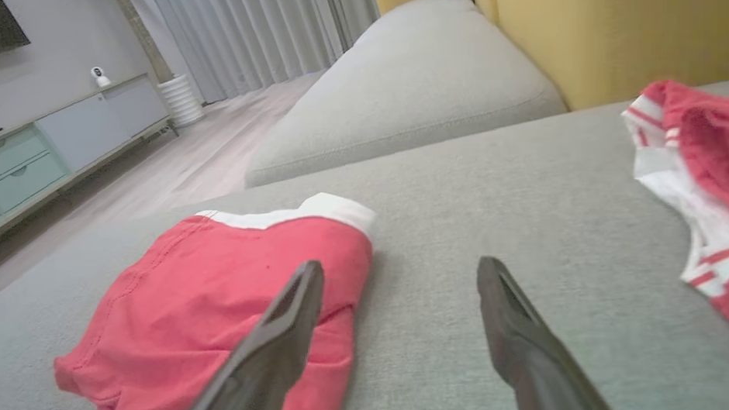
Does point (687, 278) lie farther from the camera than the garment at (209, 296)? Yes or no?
no
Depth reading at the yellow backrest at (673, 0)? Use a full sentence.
In this image, the depth of the yellow backrest at (673, 0) is roughly 15.9 inches.
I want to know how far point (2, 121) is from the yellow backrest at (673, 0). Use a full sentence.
Point (2, 121) and the yellow backrest at (673, 0) are 120.5 inches apart.
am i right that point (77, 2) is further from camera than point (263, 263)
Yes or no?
yes
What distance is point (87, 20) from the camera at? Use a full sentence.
The distance between the lens and point (87, 20) is 118.1 inches.
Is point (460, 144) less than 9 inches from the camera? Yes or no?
no
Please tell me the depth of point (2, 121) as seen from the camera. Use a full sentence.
From the viewpoint of this photo, point (2, 121) is 90.5 inches away.
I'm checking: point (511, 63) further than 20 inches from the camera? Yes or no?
yes
